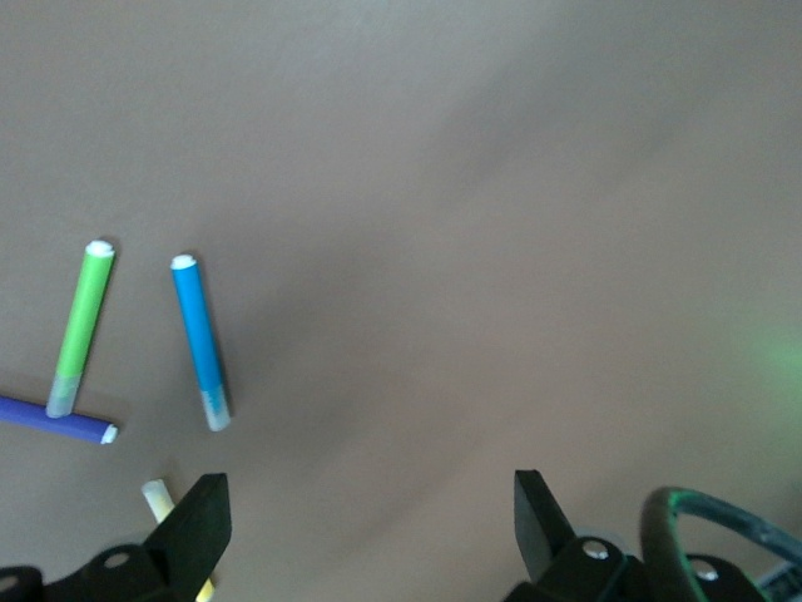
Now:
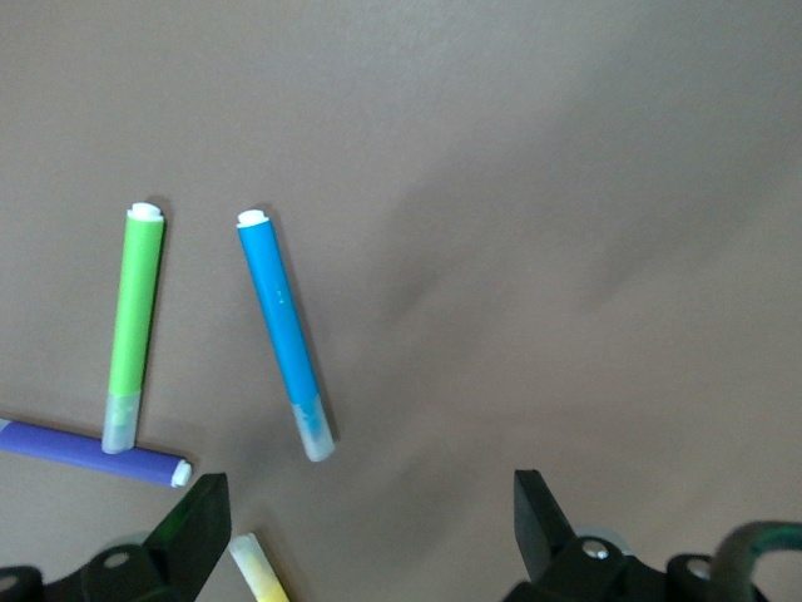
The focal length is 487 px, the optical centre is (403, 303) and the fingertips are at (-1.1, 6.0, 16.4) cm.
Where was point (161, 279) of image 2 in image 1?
[106, 295]
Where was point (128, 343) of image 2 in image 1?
[77, 339]
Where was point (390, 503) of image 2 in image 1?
[269, 461]
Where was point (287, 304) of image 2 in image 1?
[204, 323]
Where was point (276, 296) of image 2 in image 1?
[196, 319]
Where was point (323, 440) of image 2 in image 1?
[222, 416]
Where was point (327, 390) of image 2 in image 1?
[229, 381]
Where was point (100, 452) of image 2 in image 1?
[44, 416]
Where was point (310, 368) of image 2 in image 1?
[217, 367]
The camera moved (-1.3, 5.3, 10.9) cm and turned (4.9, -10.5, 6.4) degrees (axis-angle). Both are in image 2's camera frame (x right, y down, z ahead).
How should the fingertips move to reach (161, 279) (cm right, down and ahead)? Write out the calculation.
Same point in image 1: (106, 295)
Lens distortion: small
With the camera's turn undone = (106, 295) rotated by (-4.9, 10.5, -6.4) degrees = (219, 361)
Disparity in y = 361 − 279 = 82 px
Pixels from centre = 361 − 303 = 58 px
Depth = (focal length × move down − pixels from centre × move ahead) ÷ disparity = (487 × 5.3 − 58 × 10.9) ÷ 82 = (2581.1 − 632.2) ÷ 82 = 1948.9 ÷ 82 = 23.8 cm
Right of the camera ≈ -12.0 cm
Down from the camera ≈ -1.2 cm
Offset = (right, down, depth) − fingertips = (-12.0, -1.2, 23.8) − (-1.1, 6.0, 16.4) = (-10.9, -7.2, 7.4) cm
Between the fingers? no
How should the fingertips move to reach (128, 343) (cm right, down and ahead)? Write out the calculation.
Same point in image 1: (77, 339)
Lens distortion: small
With the camera's turn undone = (77, 339) rotated by (-4.9, 10.5, -6.4) degrees = (198, 404)
Disparity in x = 198 − 128 = 70 px
Pixels from centre = 198 − 403 = -205 px
Depth = (focal length × move right − pixels from centre × move ahead) ÷ disparity = (487 × (-1.3) − (-205) × 10.9) ÷ 70 = (-633.1 − (-2234.5)) ÷ 70 = 1601.4 ÷ 70 = 22.9 cm
Right of the camera ≈ -13.1 cm
Down from the camera ≈ 1.9 cm
Offset = (right, down, depth) − fingertips = (-13.1, 1.9, 22.9) − (-1.1, 6.0, 16.4) = (-12.0, -4.1, 6.5) cm
Between the fingers? no
